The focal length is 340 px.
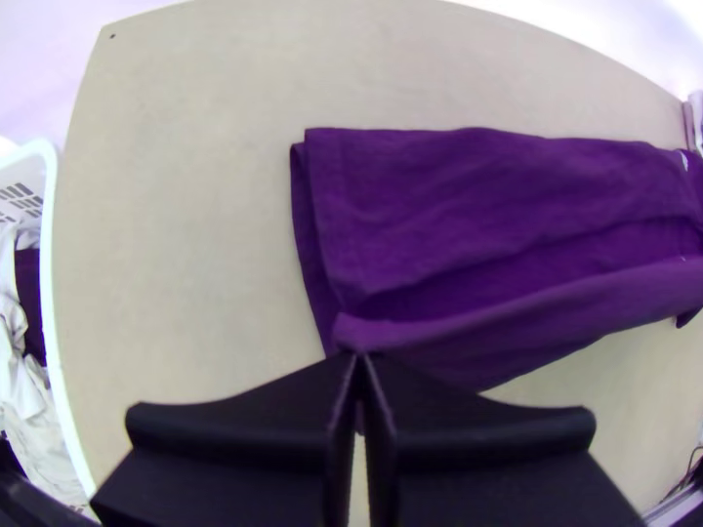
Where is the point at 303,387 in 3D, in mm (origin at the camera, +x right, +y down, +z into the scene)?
(-10, 26, 67)

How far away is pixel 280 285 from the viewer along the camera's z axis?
0.230 metres

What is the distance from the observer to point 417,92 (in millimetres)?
262

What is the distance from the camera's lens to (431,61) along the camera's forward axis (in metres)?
0.268

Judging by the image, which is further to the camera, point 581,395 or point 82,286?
point 581,395

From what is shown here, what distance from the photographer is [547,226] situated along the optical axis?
0.815 feet

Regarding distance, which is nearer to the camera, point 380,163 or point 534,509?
point 534,509

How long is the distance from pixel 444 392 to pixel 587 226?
0.936 feet

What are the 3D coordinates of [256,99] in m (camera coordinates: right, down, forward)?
(-0.077, -0.132, 0.241)

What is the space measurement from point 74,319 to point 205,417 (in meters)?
0.260

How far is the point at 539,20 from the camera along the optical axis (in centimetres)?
31.0

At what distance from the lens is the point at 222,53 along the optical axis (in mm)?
240

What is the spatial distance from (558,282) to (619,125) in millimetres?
264

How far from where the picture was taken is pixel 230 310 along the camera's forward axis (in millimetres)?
223

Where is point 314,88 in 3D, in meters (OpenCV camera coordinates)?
(-0.030, -0.143, 0.249)

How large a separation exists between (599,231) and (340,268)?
26.1cm

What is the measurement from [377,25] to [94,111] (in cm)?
27.8

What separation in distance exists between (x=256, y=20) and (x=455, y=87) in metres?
0.198

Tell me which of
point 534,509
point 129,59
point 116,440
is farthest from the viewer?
point 129,59

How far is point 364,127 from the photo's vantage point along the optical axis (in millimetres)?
251

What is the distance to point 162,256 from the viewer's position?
219 mm

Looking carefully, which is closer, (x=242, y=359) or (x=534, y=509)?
(x=534, y=509)

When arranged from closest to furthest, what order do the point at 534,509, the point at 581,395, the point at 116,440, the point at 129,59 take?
the point at 534,509
the point at 116,440
the point at 129,59
the point at 581,395
